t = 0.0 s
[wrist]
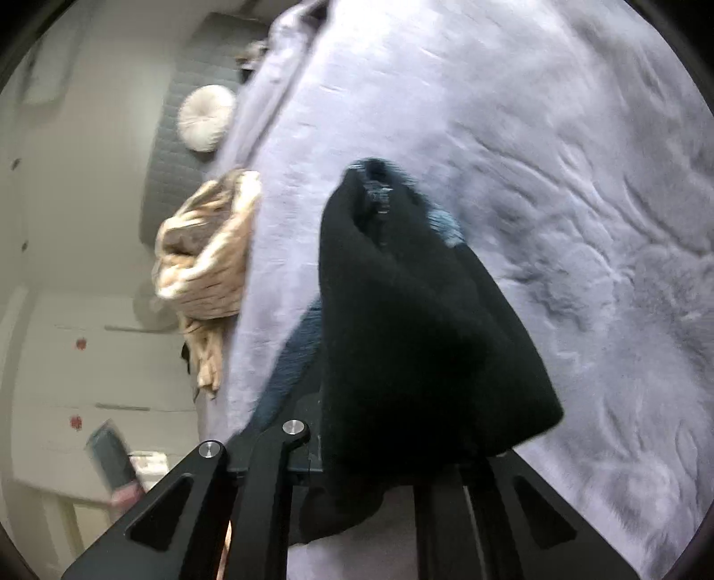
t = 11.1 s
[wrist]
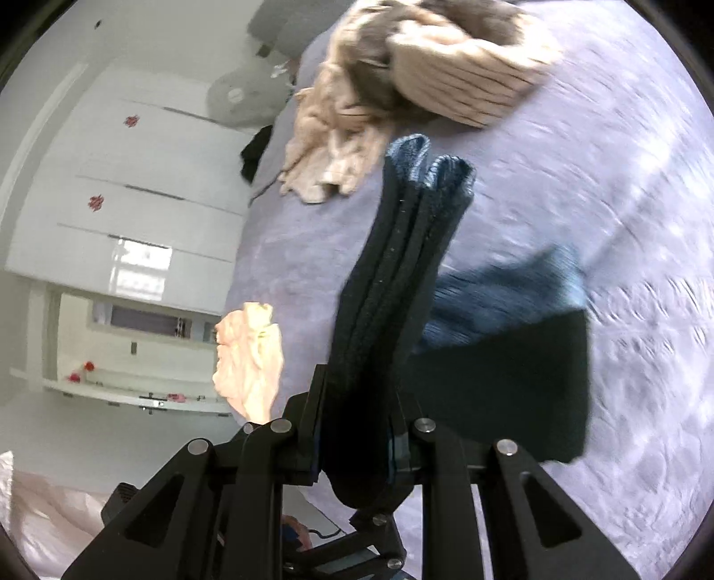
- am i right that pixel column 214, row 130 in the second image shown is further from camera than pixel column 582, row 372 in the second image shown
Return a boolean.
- true
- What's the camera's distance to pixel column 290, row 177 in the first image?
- Pixel column 290, row 177 in the first image sits about 270 millimeters away.
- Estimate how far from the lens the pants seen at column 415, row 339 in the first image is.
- The depth is 62 millimeters.
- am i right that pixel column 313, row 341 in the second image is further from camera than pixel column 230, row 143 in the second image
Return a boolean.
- false
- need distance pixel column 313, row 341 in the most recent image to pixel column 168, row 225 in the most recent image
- I'd say 1702 millimeters.
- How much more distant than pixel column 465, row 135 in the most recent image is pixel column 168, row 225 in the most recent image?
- Approximately 1241 millimeters.
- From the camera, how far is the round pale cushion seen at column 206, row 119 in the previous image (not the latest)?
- The camera is 984 millimeters from the round pale cushion seen at column 206, row 119 in the previous image (not the latest).
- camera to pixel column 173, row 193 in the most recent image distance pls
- 1522 millimeters, roughly.
